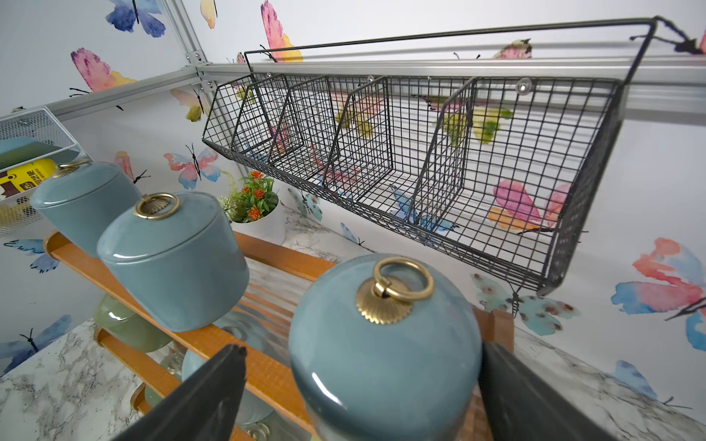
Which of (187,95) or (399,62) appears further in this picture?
(187,95)

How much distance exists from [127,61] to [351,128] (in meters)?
0.561

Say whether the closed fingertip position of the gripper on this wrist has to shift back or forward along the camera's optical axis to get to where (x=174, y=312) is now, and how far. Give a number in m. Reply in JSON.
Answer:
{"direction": "forward", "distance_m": 0.079}

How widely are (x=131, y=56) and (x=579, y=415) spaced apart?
862 mm

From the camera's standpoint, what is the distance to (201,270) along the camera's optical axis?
0.170m

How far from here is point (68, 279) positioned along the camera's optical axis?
1.951 ft

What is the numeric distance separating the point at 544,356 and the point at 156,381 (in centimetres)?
56.8

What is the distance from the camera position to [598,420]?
0.343 metres

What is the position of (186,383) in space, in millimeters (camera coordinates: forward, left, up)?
(72, 49, -45)

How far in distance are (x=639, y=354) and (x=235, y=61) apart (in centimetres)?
87.9

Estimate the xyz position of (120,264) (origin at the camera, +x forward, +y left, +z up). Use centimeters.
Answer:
(15.1, 14.4, -2.6)

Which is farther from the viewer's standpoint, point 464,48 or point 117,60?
point 117,60

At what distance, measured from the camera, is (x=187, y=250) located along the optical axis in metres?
0.159

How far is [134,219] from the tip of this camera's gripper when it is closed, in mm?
165

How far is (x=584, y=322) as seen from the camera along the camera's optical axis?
36.3 cm

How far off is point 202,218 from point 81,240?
201 millimetres

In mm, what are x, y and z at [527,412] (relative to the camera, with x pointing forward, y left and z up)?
(68, -48, -50)

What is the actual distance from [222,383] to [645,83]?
0.332 metres

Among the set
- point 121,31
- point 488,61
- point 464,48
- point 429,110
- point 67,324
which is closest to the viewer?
point 488,61

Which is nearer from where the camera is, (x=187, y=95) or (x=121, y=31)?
(x=121, y=31)

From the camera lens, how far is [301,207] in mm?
751

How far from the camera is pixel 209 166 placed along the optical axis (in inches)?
29.96

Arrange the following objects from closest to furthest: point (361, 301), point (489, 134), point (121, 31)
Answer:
point (361, 301), point (489, 134), point (121, 31)

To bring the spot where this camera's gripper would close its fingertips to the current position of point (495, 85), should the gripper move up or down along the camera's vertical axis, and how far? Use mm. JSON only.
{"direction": "up", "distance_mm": 180}

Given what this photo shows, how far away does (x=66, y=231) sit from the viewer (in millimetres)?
249

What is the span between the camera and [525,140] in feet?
0.940

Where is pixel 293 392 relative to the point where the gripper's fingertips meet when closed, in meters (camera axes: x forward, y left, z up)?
(0.057, 0.039, -0.050)
